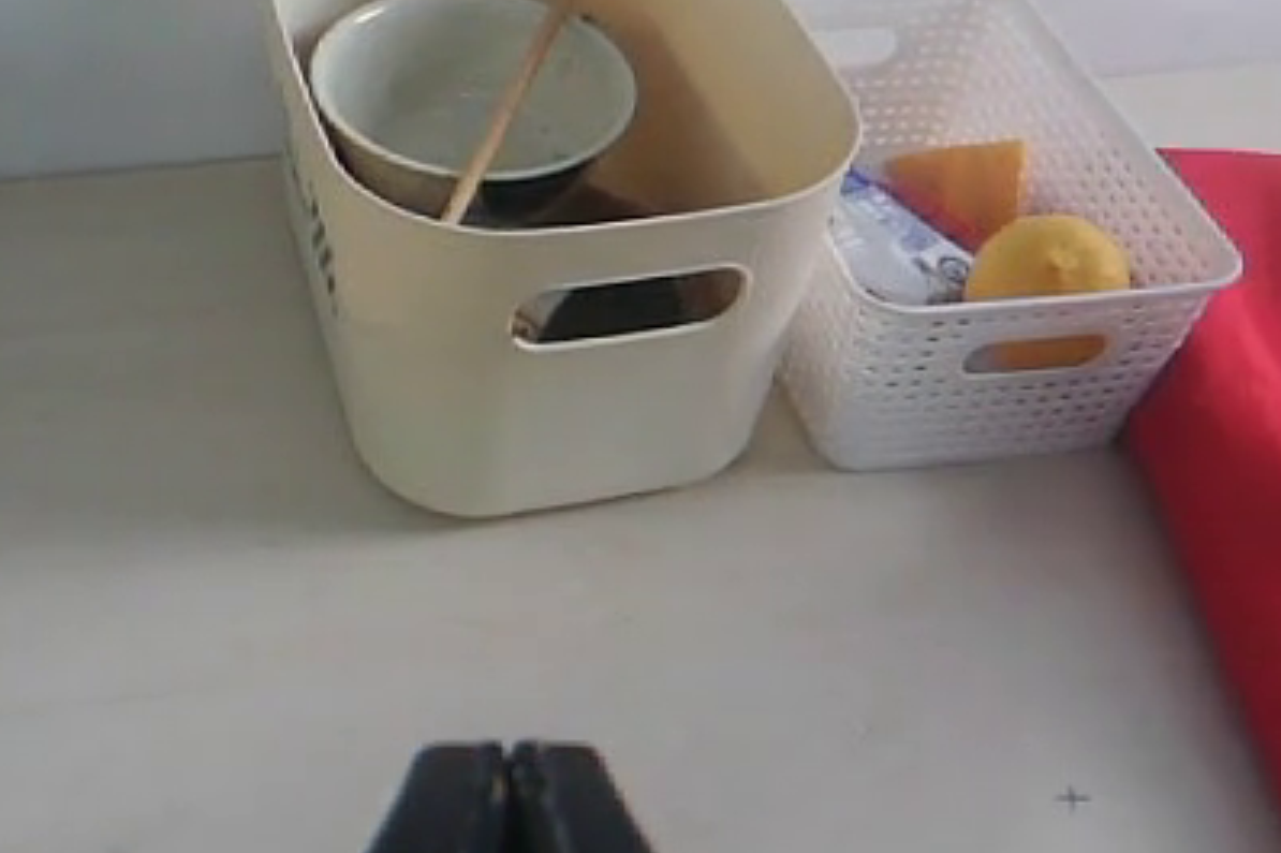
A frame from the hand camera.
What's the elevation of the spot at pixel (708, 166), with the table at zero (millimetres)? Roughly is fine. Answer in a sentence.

Relative to the table, the height of the spot at pixel (708, 166) is 61 mm.

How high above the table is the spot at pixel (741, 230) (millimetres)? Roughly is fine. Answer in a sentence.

Measured up from the table, the spot at pixel (741, 230) is at 133 mm.

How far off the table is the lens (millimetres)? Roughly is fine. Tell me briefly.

The camera is 429 mm above the table.

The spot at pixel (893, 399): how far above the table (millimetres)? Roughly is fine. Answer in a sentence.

Relative to the table, the height of the spot at pixel (893, 399) is 38 mm.

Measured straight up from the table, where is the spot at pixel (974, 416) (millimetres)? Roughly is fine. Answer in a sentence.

Relative to the table, the height of the spot at pixel (974, 416) is 25 mm.

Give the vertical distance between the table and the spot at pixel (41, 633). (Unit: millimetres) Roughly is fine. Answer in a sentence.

Relative to the table, the height of the spot at pixel (41, 633) is 0 mm.

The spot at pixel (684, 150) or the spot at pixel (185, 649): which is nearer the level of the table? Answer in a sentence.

Of the spot at pixel (684, 150) and the spot at pixel (185, 649), the spot at pixel (185, 649) is lower.

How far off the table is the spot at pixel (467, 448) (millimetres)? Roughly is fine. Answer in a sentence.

Relative to the table, the height of the spot at pixel (467, 448) is 42 mm.

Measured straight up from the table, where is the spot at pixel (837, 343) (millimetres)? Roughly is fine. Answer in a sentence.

Relative to the table, the height of the spot at pixel (837, 343) is 56 mm.

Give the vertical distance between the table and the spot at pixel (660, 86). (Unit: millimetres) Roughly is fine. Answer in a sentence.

Measured up from the table, the spot at pixel (660, 86) is at 68 mm.

